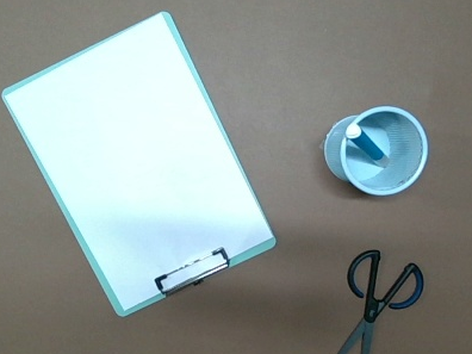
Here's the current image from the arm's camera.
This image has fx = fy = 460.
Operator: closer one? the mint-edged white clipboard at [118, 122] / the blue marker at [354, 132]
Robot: The blue marker, I think.
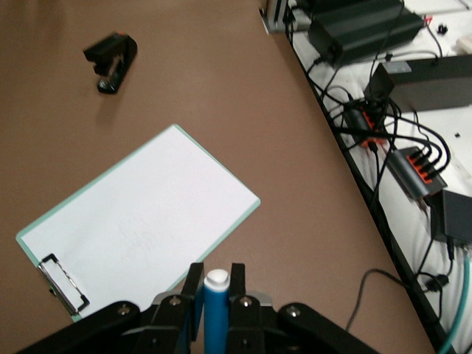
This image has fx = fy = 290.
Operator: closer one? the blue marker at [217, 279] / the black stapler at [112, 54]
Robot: The blue marker, I think.
